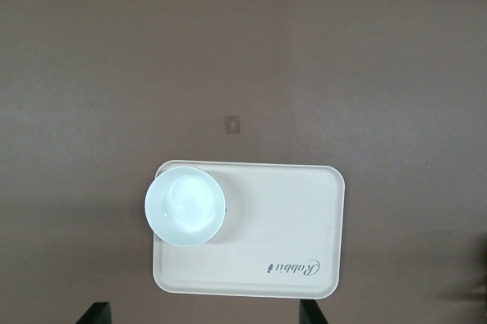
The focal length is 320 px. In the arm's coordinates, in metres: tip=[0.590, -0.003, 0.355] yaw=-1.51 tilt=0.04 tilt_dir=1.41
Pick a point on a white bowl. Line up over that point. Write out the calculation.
White bowl: pixel (185, 207)
Spot straight below the gripper: (228, 206)
Gap right in the image ~ -0.068 m
Gap up in the image ~ 0.003 m
Image right, in the arm's axes = (cos(yaw), sin(yaw)) = (cos(-1.51), sin(-1.51)) = (0.061, -0.998)
Image up, in the arm's axes = (-sin(yaw), cos(yaw)) = (0.998, 0.061)
Move = gap right * image right + gap up * image up = -0.068 * (0.061, -0.998) + 0.003 * (0.998, 0.061) = (-0.001, 0.068) m
Goal = tip + move = (0.590, -0.003) + (-0.001, 0.068) = (0.589, 0.065) m
Distance to move = sqrt((-0.001)**2 + 0.068**2) = 0.068 m
Lined up before the move (within 0.02 m)? 0.068 >= 0.02, so no
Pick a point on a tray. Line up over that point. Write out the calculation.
Tray: pixel (276, 244)
Spot straight below the gripper: (228, 206)
Gap right in the image ~ 0.077 m
Gap up in the image ~ -0.064 m
Image right, in the arm's axes = (cos(yaw), sin(yaw)) = (cos(-1.51), sin(-1.51)) = (0.061, -0.998)
Image up, in the arm's axes = (-sin(yaw), cos(yaw)) = (0.998, 0.061)
Move = gap right * image right + gap up * image up = 0.077 * (0.061, -0.998) + (-0.064) * (0.998, 0.061) = (-0.059, -0.081) m
Goal = tip + move = (0.590, -0.003) + (-0.059, -0.081) = (0.531, -0.084) m
Distance to move = sqrt((-0.059)**2 + (-0.081)**2) = 0.100 m
Lined up before the move (within 0.02 m)? 0.100 >= 0.02, so no
